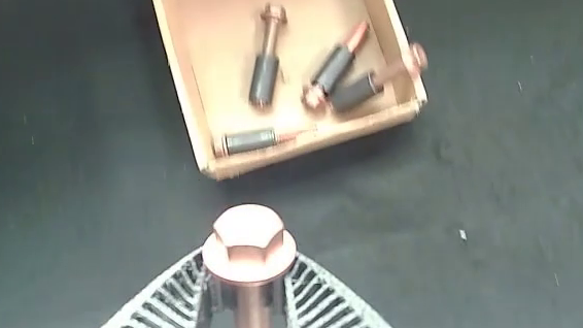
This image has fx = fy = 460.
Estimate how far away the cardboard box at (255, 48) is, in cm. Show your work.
Actual span ~ 16.1 cm
Edge pixels: (171, 72), (395, 9)
Span in the image = sqrt((395 - 171)**2 + (72 - 9)**2) = 233 px
Depth = focal length * actual span / span in the image = 460 * 16.1 / 233 = 31.8 cm
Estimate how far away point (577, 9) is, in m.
0.36
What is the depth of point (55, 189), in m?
0.35
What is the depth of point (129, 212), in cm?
34.1
